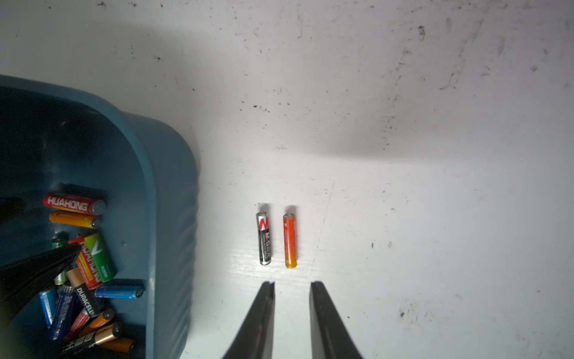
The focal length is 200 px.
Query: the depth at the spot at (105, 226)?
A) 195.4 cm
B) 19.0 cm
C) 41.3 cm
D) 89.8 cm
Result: B) 19.0 cm
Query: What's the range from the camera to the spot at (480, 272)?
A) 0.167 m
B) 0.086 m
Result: A) 0.167 m
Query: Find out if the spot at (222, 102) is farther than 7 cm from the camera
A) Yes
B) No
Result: A) Yes
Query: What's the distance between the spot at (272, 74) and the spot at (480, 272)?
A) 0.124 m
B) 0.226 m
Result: B) 0.226 m
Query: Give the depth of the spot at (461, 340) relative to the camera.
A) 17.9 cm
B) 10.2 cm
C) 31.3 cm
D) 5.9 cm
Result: A) 17.9 cm
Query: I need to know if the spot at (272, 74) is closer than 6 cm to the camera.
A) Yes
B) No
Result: B) No
